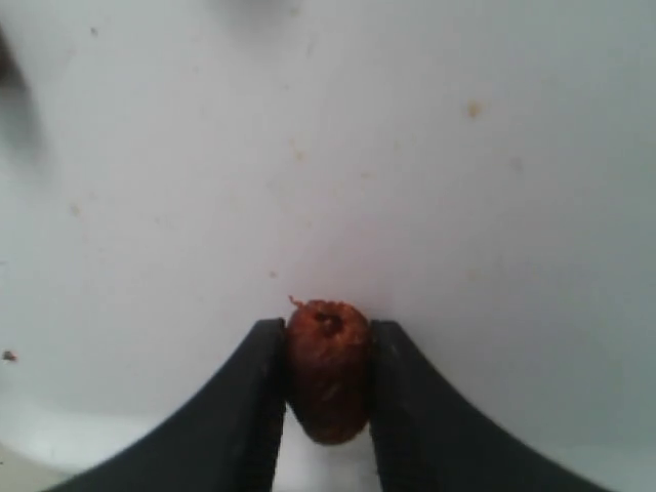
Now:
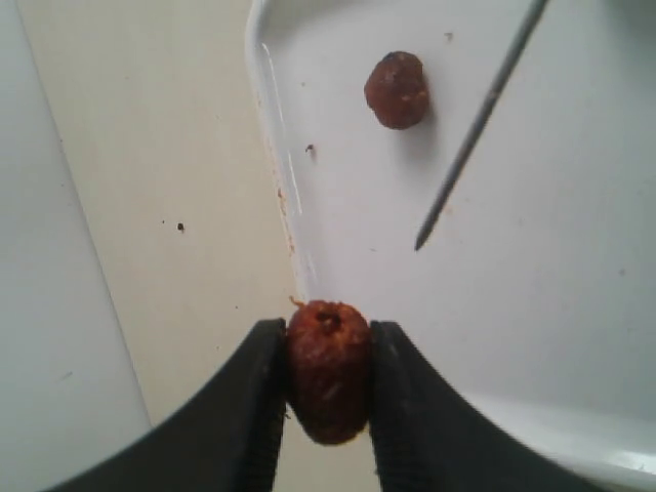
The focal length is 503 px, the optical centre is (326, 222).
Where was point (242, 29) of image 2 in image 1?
out of view
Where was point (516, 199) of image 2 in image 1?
[146, 191]
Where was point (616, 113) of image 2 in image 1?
[230, 79]
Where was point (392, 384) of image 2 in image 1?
on the gripper
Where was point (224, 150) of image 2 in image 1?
out of view
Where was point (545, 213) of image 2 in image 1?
[181, 209]
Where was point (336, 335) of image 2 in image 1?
moved
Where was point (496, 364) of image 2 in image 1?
[168, 388]
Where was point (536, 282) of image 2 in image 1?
[189, 292]
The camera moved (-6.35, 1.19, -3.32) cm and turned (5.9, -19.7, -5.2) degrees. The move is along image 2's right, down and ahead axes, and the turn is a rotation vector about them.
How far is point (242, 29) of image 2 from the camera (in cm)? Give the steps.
In image 1: out of view, so can't triangulate
Estimated depth ≈ 23.0 cm
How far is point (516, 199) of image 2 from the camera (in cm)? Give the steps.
In image 1: (146, 191)
Lens distortion: small
With the camera's turn undone = (146, 191) rotated by (-5.9, 19.7, 5.2) degrees = (327, 236)
Parallax in x = 327 − 516 = -189 px
Pixels from centre = 327 − 326 = 1 px
Depth = (focal length × move right − pixels from centre × move ahead) / parallax = (503 × (-6.35) − 1 × (-3.32)) / (-189) = (-3194.05 − (-3.32)) / (-189) = -3190.73 / (-189) = 16.9 cm
